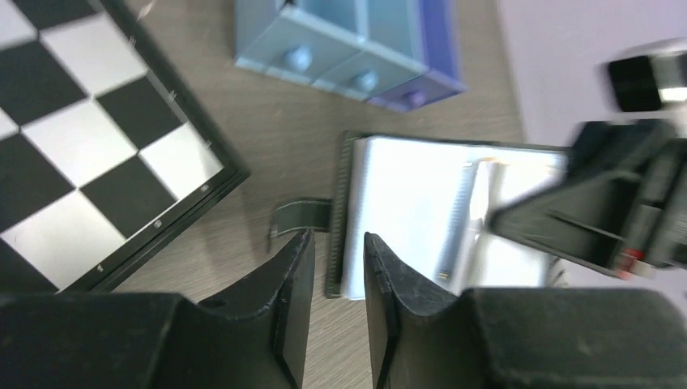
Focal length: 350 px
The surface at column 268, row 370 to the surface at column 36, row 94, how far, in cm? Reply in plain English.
Straight-line distance, the surface at column 268, row 370 to the surface at column 36, row 94: 19.2 cm.
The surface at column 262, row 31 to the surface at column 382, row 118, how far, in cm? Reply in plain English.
Straight-line distance, the surface at column 262, row 31 to the surface at column 382, row 118: 18.6 cm.
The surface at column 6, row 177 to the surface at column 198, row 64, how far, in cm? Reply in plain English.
Straight-line distance, the surface at column 6, row 177 to the surface at column 198, row 64: 13.6 cm.
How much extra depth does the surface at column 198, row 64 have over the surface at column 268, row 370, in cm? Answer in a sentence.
The range offset of the surface at column 198, row 64 beyond the surface at column 268, row 370 is 18.8 cm.
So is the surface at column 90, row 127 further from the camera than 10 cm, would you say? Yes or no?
yes
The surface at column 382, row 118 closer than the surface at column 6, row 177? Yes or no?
no
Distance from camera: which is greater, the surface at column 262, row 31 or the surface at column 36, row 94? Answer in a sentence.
Of the surface at column 262, row 31 and the surface at column 36, row 94, the one farther from the camera is the surface at column 262, row 31.
